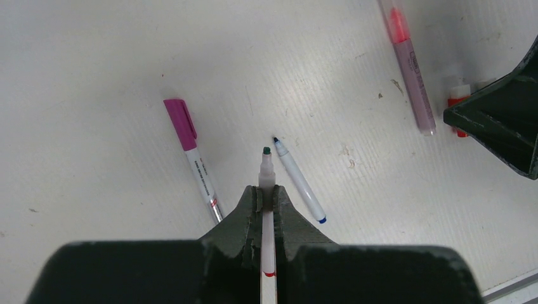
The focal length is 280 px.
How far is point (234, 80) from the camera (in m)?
0.215
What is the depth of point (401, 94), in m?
0.227
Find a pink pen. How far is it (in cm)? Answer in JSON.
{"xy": [394, 18], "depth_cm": 21.1}
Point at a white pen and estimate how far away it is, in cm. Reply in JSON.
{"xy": [294, 172], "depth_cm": 23.2}
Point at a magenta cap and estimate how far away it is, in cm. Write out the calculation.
Location: (176, 106)
Edge pixels: (173, 99), (193, 148)
Size in the image = √((193 − 173)² + (148 − 99)²) = 53 px
True size ≈ 4.0 cm
Depth = focal length × true size / size in the image = 280 × 4.0 / 53 = 21.1 cm
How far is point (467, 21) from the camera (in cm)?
21.7
